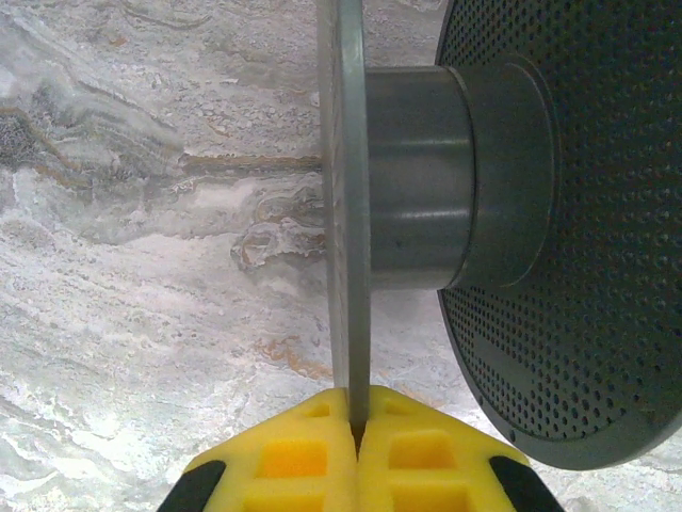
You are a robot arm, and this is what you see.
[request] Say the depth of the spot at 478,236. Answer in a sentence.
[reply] The spot at 478,236 appears at a camera distance of 123 millimeters.
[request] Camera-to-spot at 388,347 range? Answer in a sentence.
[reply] The picture puts the spot at 388,347 at a depth of 263 millimeters.
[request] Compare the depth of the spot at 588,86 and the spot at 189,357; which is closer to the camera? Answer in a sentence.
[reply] Of the two, the spot at 588,86 and the spot at 189,357, the one nearest the camera is the spot at 588,86.
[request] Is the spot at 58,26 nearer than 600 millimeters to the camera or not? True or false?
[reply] true
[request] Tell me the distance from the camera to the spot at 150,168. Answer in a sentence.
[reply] The camera is separated from the spot at 150,168 by 244 millimeters.
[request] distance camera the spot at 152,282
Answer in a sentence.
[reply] Seen from the camera, the spot at 152,282 lies at a depth of 246 millimeters.
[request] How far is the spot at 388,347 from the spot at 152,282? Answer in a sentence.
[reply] Going straight from the spot at 388,347 to the spot at 152,282 covers 148 millimeters.
